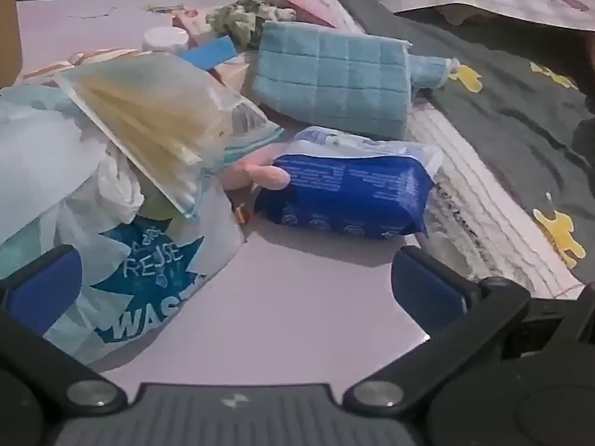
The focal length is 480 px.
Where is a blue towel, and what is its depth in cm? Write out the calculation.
Position in the image: (316, 75)
Edge pixels: (256, 63), (412, 93)
Size in the image = sqrt((412 - 256)^2 + (93 - 63)^2) = 159 px
Real size ≈ 15.9 cm
Distance = focal length * real size / size in the image = 480 * 15.9 / 159 = 48.0 cm
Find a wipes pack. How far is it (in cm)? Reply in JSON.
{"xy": [352, 184], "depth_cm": 35.9}
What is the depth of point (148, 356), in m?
0.276
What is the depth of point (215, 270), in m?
0.310
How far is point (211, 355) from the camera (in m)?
0.283
